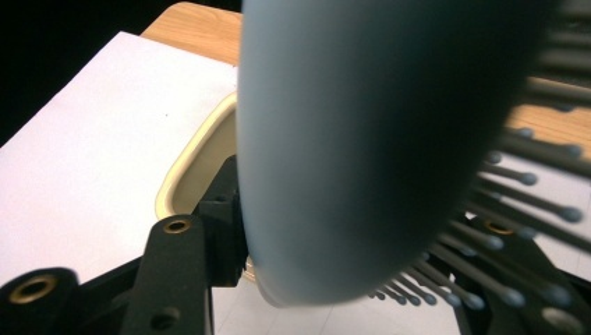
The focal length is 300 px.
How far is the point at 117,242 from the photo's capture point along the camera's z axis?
25.3 cm

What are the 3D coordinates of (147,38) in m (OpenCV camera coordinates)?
(-0.206, -0.179, 0.419)

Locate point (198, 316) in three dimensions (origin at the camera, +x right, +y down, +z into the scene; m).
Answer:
(-0.016, 0.024, 0.049)

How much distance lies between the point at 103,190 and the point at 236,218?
260 millimetres

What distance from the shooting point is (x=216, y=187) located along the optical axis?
0.09 meters

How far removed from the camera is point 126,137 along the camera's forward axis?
12.18 inches

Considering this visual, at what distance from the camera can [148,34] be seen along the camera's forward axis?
42.4 cm

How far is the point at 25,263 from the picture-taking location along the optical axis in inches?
10.24

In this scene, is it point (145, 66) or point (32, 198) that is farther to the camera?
point (145, 66)

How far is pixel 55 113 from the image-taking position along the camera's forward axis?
0.35 metres

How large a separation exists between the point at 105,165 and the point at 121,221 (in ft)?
0.23

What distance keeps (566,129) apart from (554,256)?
0.12 m

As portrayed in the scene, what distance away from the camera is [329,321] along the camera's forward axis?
0.20 meters

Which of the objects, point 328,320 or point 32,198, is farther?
point 32,198

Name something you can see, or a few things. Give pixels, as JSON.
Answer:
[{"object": "pale blue hairbrush", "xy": [335, 140]}]

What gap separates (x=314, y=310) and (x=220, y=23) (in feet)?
1.22

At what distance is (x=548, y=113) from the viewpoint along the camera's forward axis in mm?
255

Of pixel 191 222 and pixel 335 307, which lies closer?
pixel 191 222
